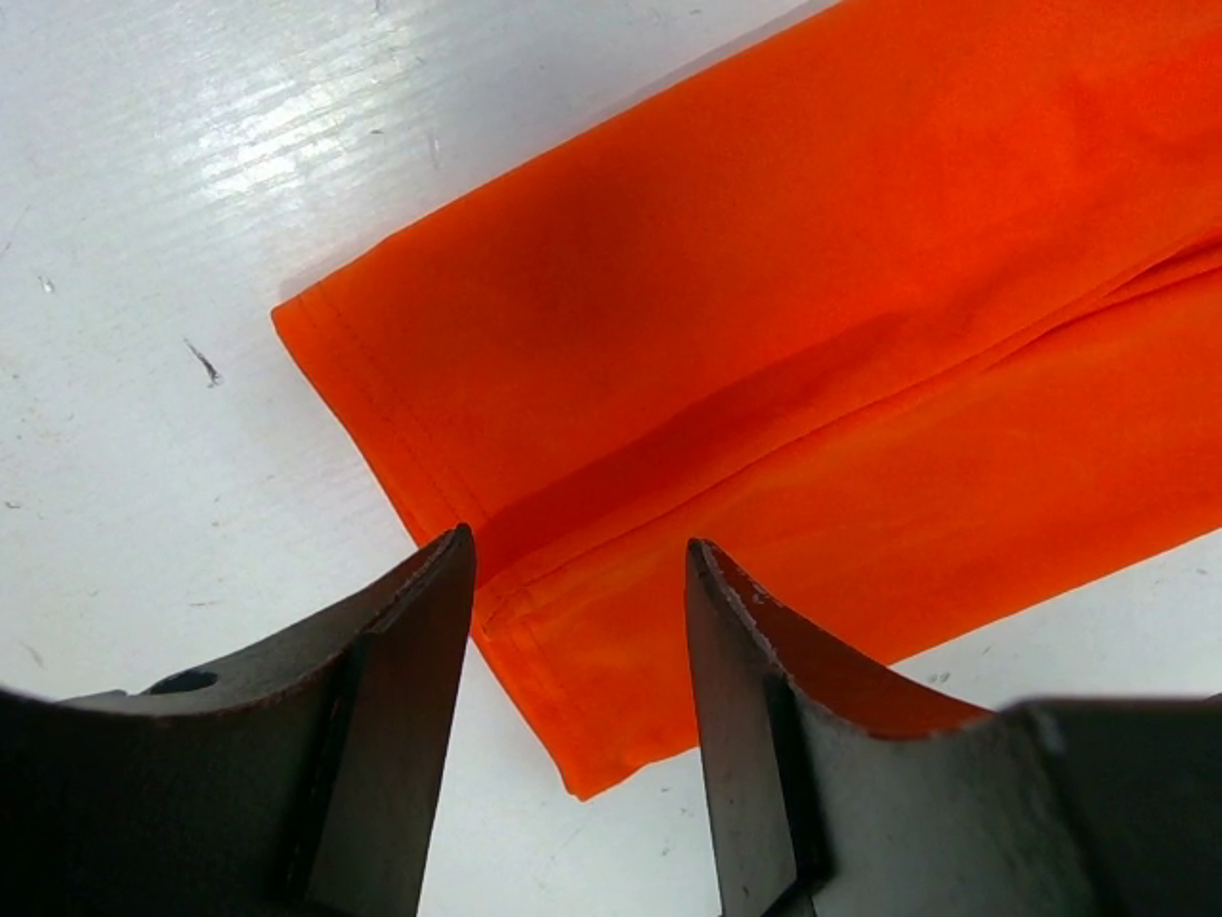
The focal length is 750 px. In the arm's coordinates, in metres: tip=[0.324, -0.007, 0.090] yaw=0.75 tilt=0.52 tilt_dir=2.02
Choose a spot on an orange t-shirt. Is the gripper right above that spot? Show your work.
Orange t-shirt: at (854, 314)
Spot straight below the gripper: (548, 429)
Gap right in the picture ≈ 0.091 m
Gap up in the picture ≈ 0.032 m
Picture right, in the arm's axes = (cos(yaw), sin(yaw)) = (cos(0.75), sin(0.75)) = (0.732, 0.682)
Picture up, in the arm's axes = (-sin(yaw), cos(yaw)) = (-0.682, 0.732)
Move = gap right × picture right + gap up × picture up = 0.091 × (0.732, 0.682) + 0.032 × (-0.682, 0.732) = (0.045, 0.085) m
New position = tip + move = (0.324, -0.007) + (0.045, 0.085) = (0.369, 0.078) m
Distance to move = √(0.045² + 0.085²) = 0.096 m
Lined up (within 0.02 m)? 0.096 ≥ 0.02, so no
